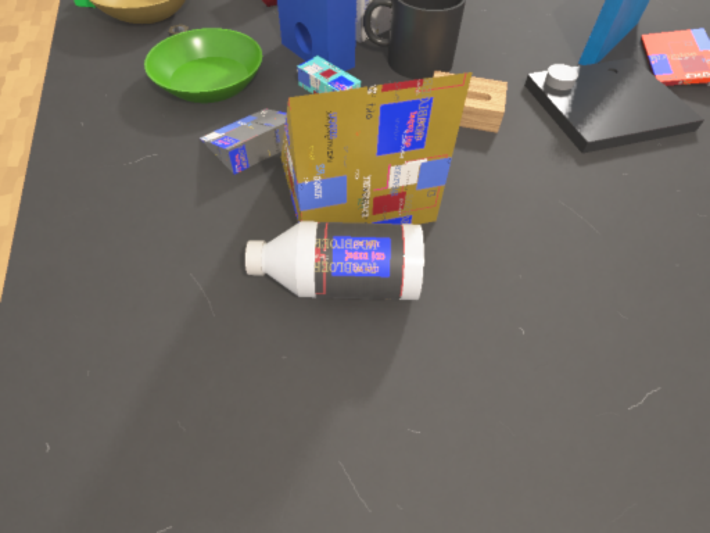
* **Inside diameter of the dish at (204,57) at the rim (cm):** 14
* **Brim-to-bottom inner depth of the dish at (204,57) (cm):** 3
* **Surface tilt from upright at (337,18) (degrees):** 0
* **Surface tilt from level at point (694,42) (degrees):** 14
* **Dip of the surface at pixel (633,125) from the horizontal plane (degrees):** 2
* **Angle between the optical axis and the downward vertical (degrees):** 36
